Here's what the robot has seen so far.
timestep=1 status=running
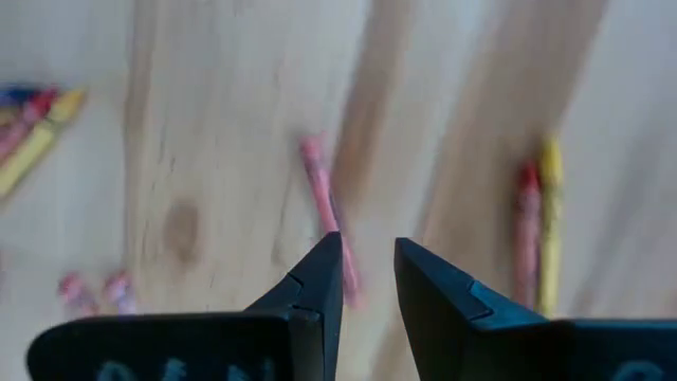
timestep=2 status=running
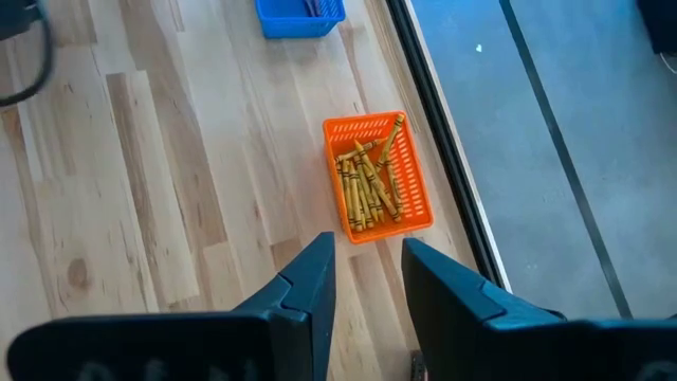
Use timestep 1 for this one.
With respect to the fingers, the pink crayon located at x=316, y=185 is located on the left.
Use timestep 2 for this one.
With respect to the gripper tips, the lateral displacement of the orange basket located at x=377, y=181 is 3 centimeters to the right.
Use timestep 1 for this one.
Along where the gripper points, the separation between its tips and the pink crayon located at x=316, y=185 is 5 centimeters.
